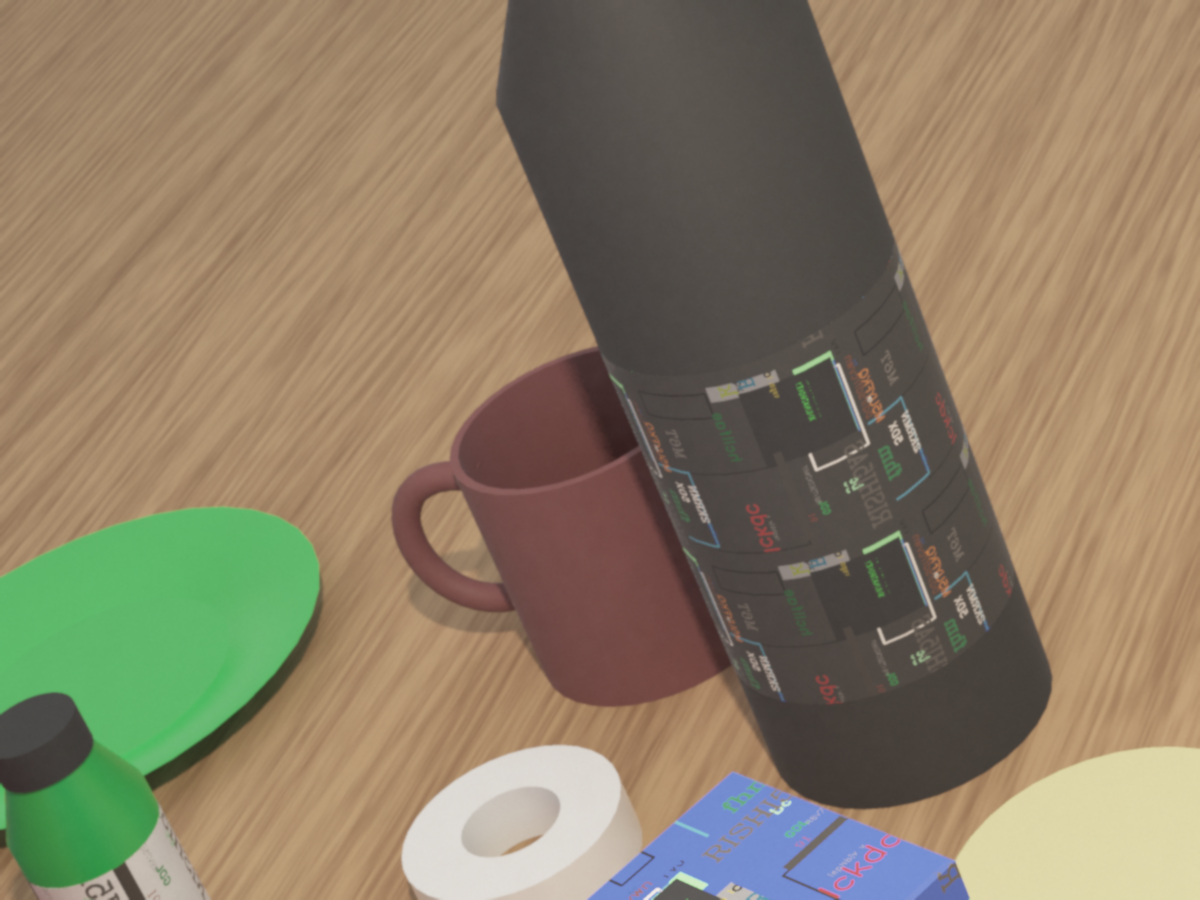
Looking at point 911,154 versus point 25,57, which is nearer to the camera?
point 911,154

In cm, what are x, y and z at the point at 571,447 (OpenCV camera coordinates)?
(-0.9, -0.1, 110.3)

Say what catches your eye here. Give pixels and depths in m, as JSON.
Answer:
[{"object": "mug", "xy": [570, 538], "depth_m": 1.030}]

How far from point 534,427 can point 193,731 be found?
0.155m

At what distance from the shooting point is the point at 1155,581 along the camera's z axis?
3.336 ft

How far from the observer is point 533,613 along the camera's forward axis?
1.060 m

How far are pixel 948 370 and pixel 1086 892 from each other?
45.9 centimetres

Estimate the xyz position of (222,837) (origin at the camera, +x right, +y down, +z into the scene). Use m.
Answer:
(-0.122, 0.126, 1.084)

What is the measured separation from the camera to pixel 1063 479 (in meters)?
1.082

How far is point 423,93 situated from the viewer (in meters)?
1.544

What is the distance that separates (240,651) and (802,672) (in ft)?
0.920

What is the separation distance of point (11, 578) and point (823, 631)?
1.390 ft

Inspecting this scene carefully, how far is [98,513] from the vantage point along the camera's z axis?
1307mm

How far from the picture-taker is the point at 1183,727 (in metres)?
0.953

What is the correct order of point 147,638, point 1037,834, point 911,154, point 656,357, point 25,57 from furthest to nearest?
1. point 25,57
2. point 911,154
3. point 147,638
4. point 656,357
5. point 1037,834

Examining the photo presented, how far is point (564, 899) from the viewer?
974 millimetres

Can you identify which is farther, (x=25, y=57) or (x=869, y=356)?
(x=25, y=57)

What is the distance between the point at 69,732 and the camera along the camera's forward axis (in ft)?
3.155
